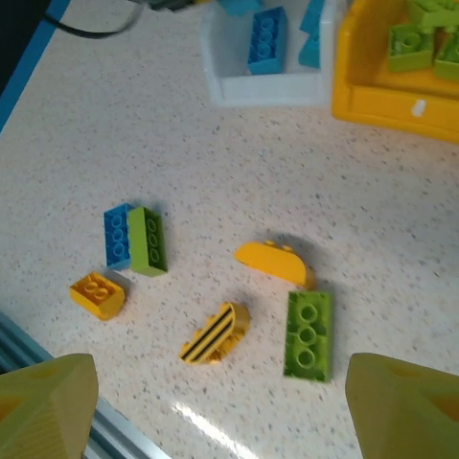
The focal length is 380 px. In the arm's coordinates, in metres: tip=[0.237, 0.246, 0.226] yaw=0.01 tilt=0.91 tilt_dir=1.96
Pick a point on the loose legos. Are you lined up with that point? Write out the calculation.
Loose legos: at (270, 263)
Spot straight below the gripper: (348, 374)
Gap right in the image: about -0.043 m
Gap up in the image: about 0.082 m
Image right, in the arm's axes = (cos(yaw), sin(yaw)) = (cos(0.01), sin(0.01)) = (1.000, 0.010)
Image up, in the arm's axes = (-sin(yaw), cos(yaw)) = (-0.010, 1.000)
Move = gap right * image right + gap up * image up = -0.043 * (1.000, 0.010) + 0.082 * (-0.010, 1.000) = (-0.044, 0.082) m
New position = tip + move = (0.237, 0.246) + (-0.044, 0.082) = (0.193, 0.328) m
Length of the move = sqrt((-0.044)^2 + 0.082^2) = 0.093 m
Lined up (within 0.02 m)? 0.093 >= 0.02, so no
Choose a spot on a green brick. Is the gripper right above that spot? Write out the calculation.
Green brick: at (309, 334)
Spot straight below the gripper: (348, 374)
Gap right in the image: about -0.023 m
Gap up in the image: about 0.028 m
Image right, in the arm's axes = (cos(yaw), sin(yaw)) = (cos(0.01), sin(0.01)) = (1.000, 0.010)
Image up, in the arm's axes = (-sin(yaw), cos(yaw)) = (-0.010, 1.000)
Move = gap right * image right + gap up * image up = -0.023 * (1.000, 0.010) + 0.028 * (-0.010, 1.000) = (-0.023, 0.028) m
New position = tip + move = (0.237, 0.246) + (-0.023, 0.028) = (0.214, 0.274) m
Length of the move = sqrt((-0.023)^2 + 0.028^2) = 0.036 m
Lined up (within 0.02 m)? 0.036 >= 0.02, so no
